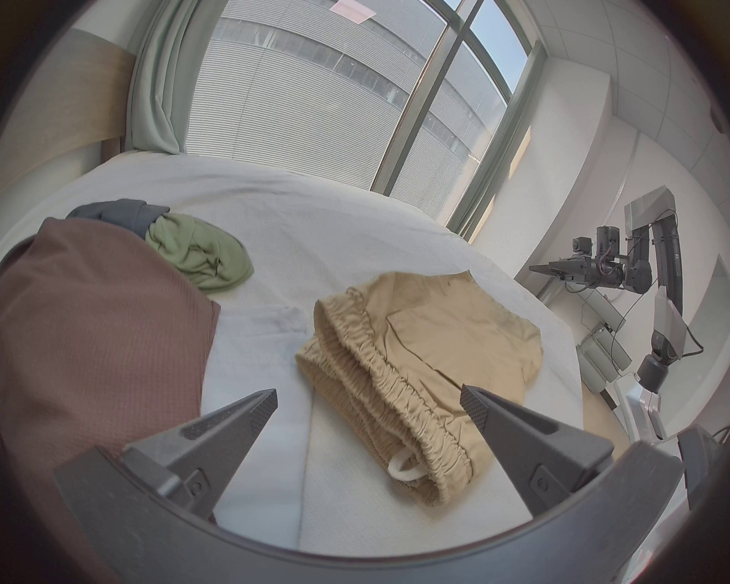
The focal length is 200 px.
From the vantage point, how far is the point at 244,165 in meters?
0.641

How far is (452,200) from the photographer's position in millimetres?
1821

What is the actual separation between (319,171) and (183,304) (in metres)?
1.275

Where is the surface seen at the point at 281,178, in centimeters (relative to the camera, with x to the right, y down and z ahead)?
(-32.3, -44.8, 67.0)

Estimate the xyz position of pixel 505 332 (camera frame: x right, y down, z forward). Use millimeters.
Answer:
(285, 82, 342)

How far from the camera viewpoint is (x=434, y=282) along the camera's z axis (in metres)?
0.348

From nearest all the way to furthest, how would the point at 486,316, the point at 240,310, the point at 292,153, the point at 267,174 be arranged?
the point at 240,310 → the point at 486,316 → the point at 267,174 → the point at 292,153

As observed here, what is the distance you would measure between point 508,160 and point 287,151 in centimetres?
202.5

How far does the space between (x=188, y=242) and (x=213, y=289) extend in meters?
0.059

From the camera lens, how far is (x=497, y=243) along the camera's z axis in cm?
173.6

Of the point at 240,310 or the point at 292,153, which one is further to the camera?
the point at 292,153

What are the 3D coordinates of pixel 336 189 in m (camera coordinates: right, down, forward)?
(-0.129, -0.478, 0.845)

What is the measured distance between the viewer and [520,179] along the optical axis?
1451 millimetres

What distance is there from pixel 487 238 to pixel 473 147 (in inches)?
36.21

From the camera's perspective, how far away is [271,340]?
15.0cm

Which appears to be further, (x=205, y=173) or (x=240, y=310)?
(x=205, y=173)

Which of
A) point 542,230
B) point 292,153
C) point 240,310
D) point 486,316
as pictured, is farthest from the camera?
point 542,230

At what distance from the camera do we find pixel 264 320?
163 millimetres

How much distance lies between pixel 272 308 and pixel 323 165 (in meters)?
1.250

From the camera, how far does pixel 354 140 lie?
108.7cm

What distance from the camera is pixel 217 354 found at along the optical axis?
11.7 centimetres

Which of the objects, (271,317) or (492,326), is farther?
(492,326)

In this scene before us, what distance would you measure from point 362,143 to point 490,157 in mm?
1297
